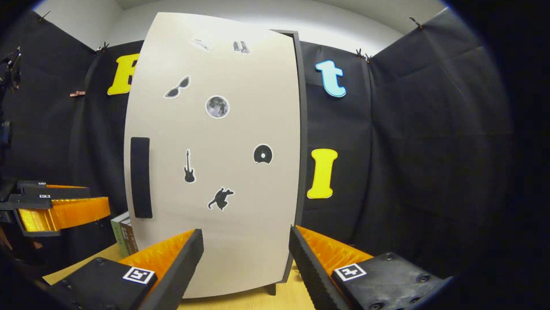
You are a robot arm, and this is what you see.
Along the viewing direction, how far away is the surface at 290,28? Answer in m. 0.925 m.
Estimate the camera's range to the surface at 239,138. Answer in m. 0.318 m.
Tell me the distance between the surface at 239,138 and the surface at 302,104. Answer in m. 0.173 m.
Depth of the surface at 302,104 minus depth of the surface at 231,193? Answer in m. 0.073 m.
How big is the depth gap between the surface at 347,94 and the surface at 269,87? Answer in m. 0.600 m.
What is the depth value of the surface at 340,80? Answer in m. 0.943 m.
